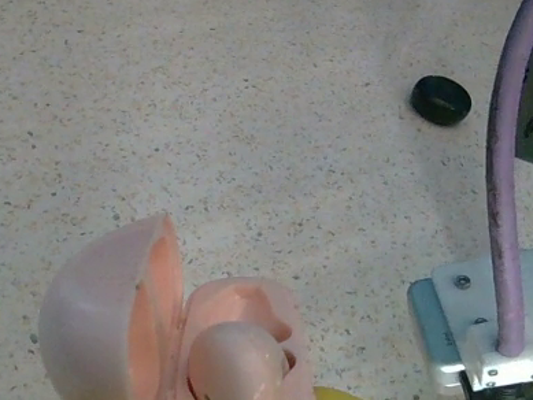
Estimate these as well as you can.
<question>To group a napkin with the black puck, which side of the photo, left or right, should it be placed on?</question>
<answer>Right.</answer>
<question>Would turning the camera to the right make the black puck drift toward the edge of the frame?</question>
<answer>No.</answer>
